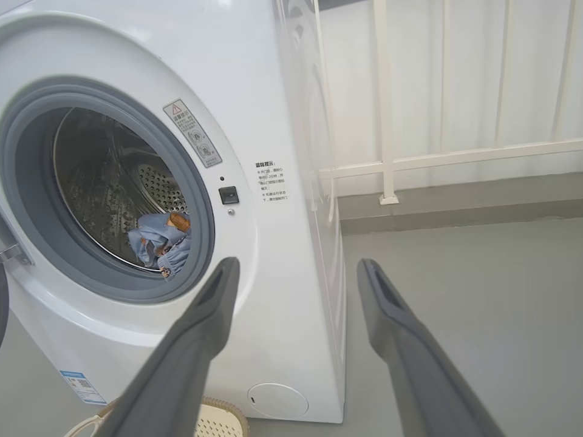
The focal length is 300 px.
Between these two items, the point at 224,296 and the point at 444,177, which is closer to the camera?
the point at 224,296

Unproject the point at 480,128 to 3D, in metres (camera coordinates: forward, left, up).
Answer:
(1.112, -0.697, 0.332)

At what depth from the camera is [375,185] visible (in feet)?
4.221

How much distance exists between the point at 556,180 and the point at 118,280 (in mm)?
1473

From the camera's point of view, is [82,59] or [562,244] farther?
[562,244]

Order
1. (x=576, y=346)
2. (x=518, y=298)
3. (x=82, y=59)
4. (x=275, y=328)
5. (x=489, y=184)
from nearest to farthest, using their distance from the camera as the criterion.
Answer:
(x=82, y=59)
(x=275, y=328)
(x=576, y=346)
(x=518, y=298)
(x=489, y=184)

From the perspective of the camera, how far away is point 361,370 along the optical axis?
2.023 feet

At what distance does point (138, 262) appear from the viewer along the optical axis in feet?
1.860

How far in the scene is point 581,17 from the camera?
0.925m

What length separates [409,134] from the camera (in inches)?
46.06

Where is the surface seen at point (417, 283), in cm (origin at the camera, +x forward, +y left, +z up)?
(84.3, -36.3, -18.8)

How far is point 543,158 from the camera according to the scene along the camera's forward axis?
114.1 centimetres

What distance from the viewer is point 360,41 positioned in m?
1.077

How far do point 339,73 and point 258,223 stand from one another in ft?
3.164

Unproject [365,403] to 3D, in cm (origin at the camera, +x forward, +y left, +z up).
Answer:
(54.7, -14.3, -35.9)

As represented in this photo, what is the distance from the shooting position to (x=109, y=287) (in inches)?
18.96

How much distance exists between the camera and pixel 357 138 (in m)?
1.209

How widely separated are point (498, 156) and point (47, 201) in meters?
1.351

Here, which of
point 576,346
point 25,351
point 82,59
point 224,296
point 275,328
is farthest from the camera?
point 25,351

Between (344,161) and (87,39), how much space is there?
3.377 ft

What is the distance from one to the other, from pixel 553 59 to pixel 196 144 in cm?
124.3

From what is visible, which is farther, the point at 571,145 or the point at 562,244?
the point at 571,145

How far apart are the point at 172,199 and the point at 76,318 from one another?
390mm
